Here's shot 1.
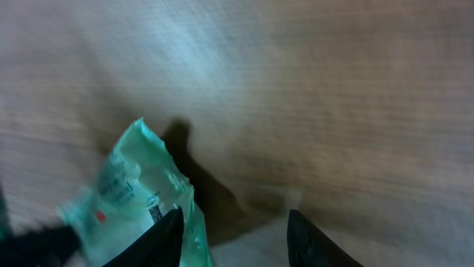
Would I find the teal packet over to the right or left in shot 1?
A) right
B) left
B) left
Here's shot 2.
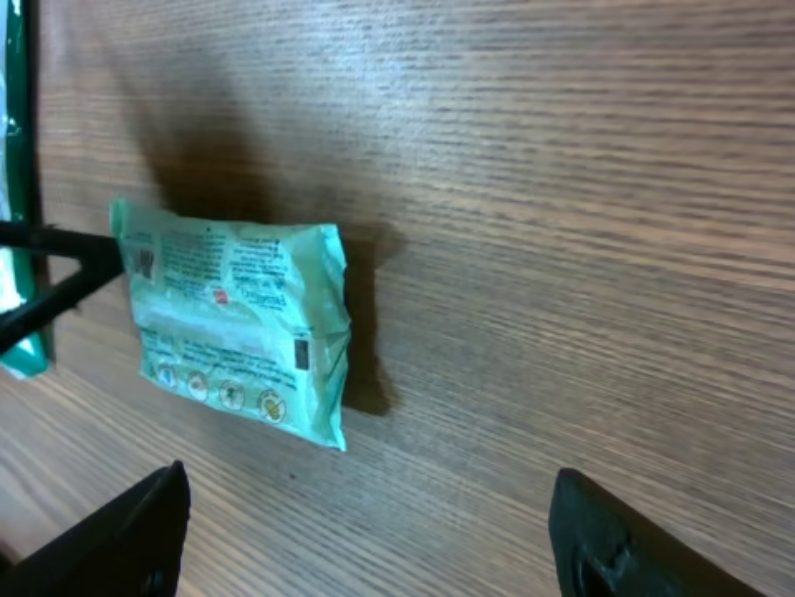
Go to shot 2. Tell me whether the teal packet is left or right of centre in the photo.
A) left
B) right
A) left
